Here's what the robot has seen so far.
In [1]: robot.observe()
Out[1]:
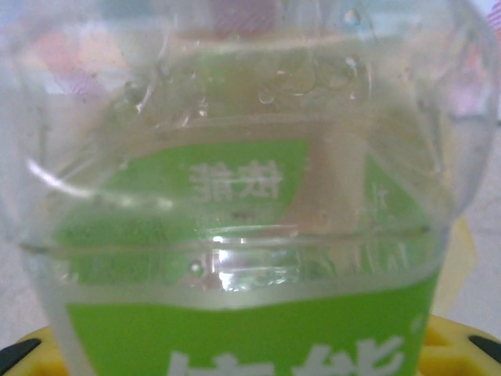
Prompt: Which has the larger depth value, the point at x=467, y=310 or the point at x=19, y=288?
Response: It's the point at x=19, y=288.

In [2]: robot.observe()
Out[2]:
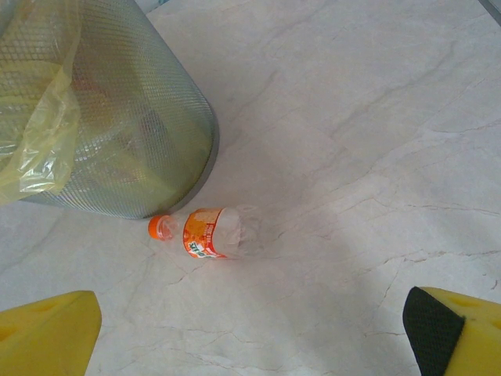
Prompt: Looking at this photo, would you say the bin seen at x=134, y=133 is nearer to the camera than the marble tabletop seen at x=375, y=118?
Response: yes

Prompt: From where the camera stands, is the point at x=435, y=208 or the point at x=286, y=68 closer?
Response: Looks like the point at x=435, y=208.

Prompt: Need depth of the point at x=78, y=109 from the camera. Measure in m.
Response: The point at x=78, y=109 sits about 0.206 metres away.

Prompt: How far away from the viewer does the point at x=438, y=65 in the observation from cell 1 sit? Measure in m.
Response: That's 0.578 metres.

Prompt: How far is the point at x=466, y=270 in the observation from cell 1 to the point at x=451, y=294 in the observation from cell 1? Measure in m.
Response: It's about 0.043 metres.

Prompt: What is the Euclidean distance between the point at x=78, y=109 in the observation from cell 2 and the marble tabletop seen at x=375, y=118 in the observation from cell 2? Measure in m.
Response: That's roughly 0.303 metres.

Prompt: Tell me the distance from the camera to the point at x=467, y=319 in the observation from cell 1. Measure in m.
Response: It's about 0.403 metres away.

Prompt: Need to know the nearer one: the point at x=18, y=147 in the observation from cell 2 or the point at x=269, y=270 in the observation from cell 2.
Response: The point at x=18, y=147 in the observation from cell 2.

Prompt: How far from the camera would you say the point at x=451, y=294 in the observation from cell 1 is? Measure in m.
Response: Roughly 0.417 metres from the viewpoint.

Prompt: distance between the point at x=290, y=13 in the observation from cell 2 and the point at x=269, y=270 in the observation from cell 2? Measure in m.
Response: roughly 0.358 metres

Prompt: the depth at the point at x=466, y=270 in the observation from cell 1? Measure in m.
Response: Its depth is about 0.427 metres.

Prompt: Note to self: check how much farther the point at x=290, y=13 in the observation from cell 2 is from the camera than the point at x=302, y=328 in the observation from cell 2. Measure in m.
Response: Depth difference is 0.117 metres.

